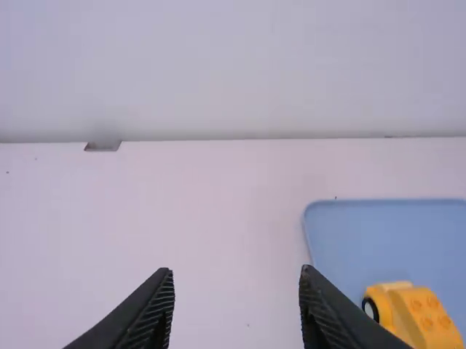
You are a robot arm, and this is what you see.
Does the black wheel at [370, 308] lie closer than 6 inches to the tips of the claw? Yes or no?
no
